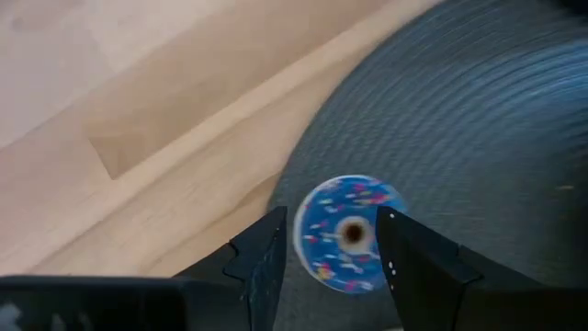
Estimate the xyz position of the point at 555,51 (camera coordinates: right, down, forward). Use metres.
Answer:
(0.128, -0.058, 0.146)

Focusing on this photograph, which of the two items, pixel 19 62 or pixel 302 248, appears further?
pixel 19 62

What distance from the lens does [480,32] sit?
0.148m

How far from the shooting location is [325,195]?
123mm

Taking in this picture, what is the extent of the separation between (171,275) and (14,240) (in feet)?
0.262

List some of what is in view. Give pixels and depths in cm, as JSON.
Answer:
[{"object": "mini blue donut", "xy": [349, 234], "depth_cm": 12.1}]

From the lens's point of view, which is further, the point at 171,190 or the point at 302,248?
the point at 171,190

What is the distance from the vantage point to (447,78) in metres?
0.145

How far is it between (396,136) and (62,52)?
6.89 inches

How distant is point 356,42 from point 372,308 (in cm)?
12.7

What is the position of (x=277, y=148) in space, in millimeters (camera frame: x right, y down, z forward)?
(-9, -10, 145)

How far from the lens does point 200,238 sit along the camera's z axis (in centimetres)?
14.2

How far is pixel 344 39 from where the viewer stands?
0.149 metres

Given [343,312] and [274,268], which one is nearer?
[274,268]

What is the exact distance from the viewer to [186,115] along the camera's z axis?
0.147m

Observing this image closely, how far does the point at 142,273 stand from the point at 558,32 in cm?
23.6

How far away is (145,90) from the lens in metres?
0.149

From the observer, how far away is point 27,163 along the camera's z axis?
0.147 meters
